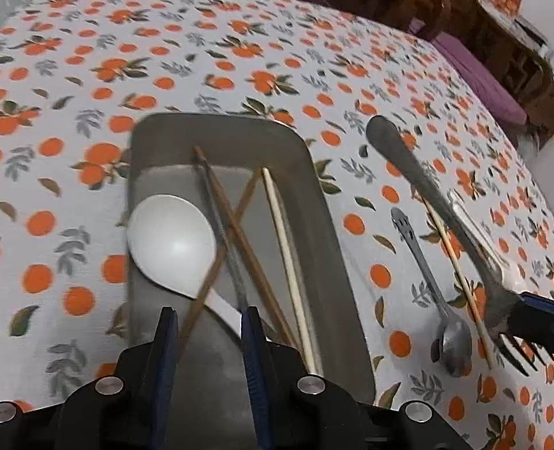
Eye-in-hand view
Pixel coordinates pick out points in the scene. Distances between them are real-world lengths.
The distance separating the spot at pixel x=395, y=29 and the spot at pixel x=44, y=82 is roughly 77.7 centimetres.
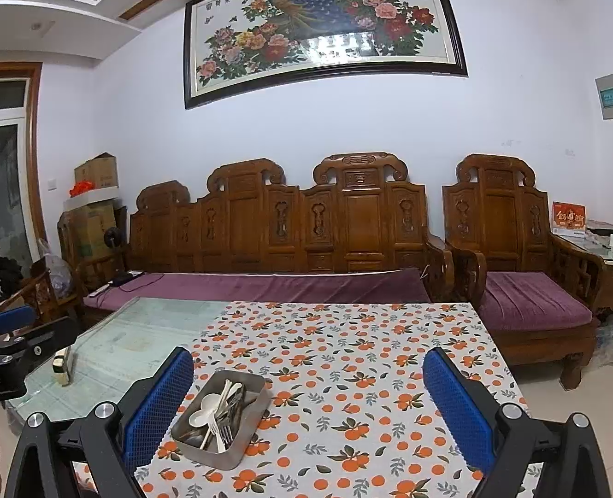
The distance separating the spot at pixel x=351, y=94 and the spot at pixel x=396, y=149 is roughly 41.0 centimetres.
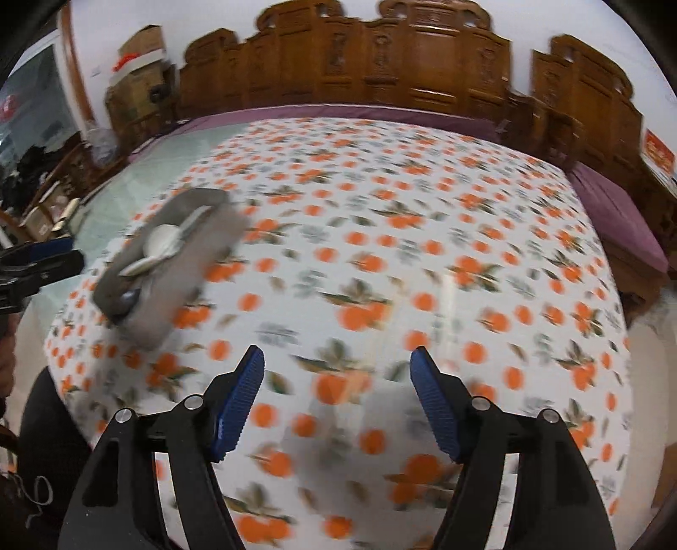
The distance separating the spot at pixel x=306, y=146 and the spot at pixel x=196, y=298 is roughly 36.9 centimetres.
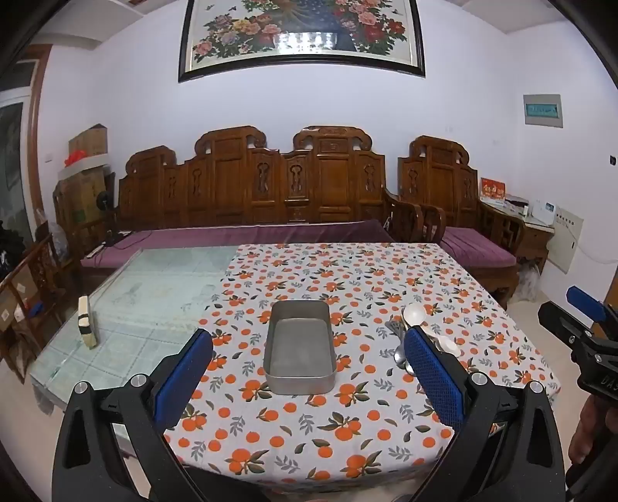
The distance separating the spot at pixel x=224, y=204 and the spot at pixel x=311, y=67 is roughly 113.5 centimetres.
